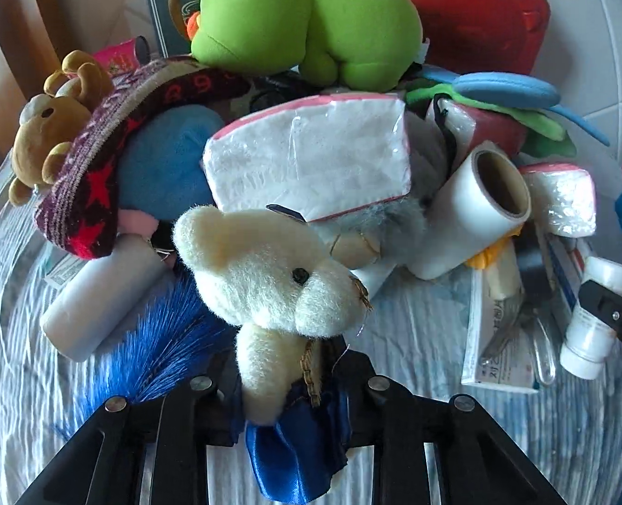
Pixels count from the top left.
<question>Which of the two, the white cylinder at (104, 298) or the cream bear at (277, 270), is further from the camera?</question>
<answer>white cylinder</answer>
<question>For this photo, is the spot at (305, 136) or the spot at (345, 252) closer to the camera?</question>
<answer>spot at (305, 136)</answer>
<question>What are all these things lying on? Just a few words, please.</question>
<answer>A pale, streaky striped covering</answer>
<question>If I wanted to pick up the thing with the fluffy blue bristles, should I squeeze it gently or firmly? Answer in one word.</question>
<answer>Gently</answer>
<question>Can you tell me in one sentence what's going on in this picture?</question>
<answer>A black gripper holds a small cream teddy bear with shiny blue fabric in front of a jumble of plush toys, white rolls, packages and other odds and ends.</answer>
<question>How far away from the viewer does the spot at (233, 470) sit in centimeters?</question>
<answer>13.9</answer>
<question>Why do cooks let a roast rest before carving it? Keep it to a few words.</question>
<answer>So it keeps its juices</answer>
